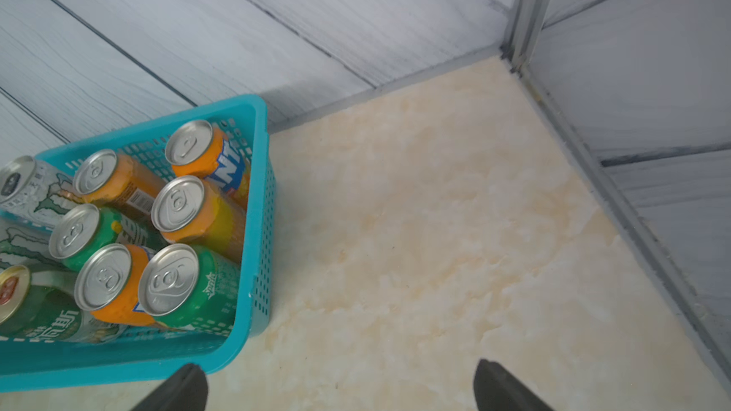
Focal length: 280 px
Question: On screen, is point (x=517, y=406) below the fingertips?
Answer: Yes.

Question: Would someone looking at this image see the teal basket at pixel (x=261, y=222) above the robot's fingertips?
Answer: Yes.

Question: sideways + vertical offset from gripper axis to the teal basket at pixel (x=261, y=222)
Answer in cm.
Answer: 7.3 cm to the left; 3.9 cm down.

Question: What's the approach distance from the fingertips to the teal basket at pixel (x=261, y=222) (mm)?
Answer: 157 mm.

